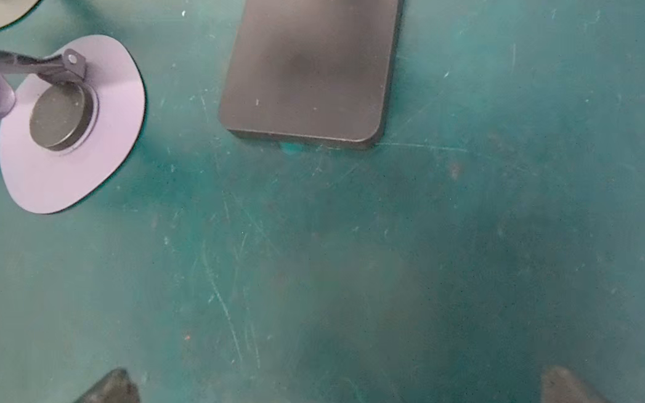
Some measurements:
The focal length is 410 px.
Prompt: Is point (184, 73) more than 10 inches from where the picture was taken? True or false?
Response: False.

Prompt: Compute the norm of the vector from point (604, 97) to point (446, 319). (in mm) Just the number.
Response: 91

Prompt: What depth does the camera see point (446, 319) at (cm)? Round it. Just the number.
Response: 14

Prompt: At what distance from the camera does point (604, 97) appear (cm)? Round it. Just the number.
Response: 14

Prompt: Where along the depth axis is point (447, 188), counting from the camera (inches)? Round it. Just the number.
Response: 6

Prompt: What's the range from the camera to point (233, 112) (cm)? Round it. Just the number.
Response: 18

